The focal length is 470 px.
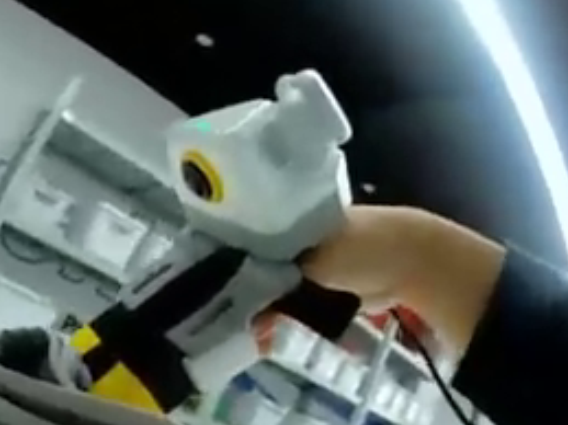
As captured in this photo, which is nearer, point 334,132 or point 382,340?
point 334,132

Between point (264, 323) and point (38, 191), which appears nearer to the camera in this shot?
point (264, 323)

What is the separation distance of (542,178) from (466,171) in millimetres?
567

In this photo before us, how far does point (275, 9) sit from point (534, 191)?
2104 mm

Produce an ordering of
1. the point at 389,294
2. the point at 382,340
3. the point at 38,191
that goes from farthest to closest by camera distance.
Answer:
the point at 382,340
the point at 38,191
the point at 389,294

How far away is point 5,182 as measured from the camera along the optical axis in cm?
233.3

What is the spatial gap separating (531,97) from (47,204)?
2380 millimetres

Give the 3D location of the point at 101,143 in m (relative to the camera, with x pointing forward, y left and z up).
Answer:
(2.181, 0.882, 0.369)

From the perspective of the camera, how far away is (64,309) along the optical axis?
8.296 ft

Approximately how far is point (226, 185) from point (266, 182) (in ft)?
0.057

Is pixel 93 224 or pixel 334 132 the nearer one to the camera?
pixel 334 132

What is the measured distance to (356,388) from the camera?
3.559 metres

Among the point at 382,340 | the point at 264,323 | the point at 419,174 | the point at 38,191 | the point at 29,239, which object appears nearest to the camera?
the point at 264,323

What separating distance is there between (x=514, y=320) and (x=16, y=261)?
268.4cm

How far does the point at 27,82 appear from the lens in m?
2.460

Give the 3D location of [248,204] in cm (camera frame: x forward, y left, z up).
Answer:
(20.4, 1.5, 0.3)

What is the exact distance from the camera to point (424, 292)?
0.245 m

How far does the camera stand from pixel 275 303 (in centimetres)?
20.3

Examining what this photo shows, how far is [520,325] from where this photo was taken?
0.716 feet

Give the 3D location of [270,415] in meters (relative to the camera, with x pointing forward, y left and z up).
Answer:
(2.997, 0.063, -1.386)

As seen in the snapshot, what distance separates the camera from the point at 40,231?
189.7 centimetres

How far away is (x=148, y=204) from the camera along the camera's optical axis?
284.3cm

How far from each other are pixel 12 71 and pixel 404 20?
2224mm
